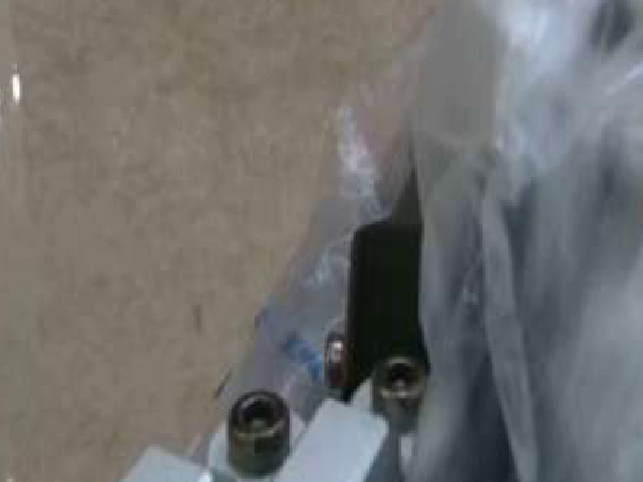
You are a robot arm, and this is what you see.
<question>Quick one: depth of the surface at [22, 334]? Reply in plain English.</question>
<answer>The surface at [22, 334] sits about 48.3 cm away.</answer>
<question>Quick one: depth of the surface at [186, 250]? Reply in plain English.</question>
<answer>The surface at [186, 250] sits about 53.1 cm away.</answer>
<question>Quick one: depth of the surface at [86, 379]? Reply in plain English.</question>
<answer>The surface at [86, 379] sits about 48.2 cm away.</answer>
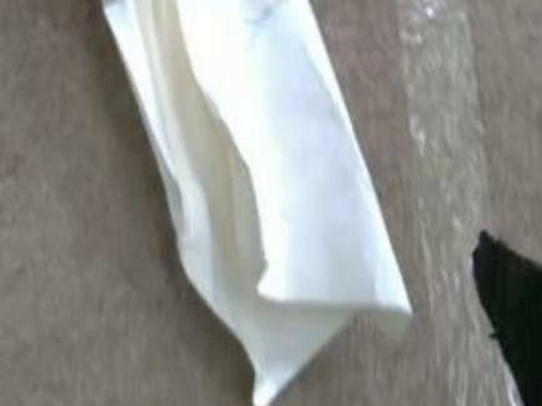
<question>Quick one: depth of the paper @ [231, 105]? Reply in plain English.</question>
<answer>The paper @ [231, 105] sits about 24.9 cm away.</answer>
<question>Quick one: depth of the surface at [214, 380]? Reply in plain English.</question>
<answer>The surface at [214, 380] sits about 26.7 cm away.</answer>
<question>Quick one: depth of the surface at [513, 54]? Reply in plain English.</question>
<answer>The surface at [513, 54] sits about 33.7 cm away.</answer>
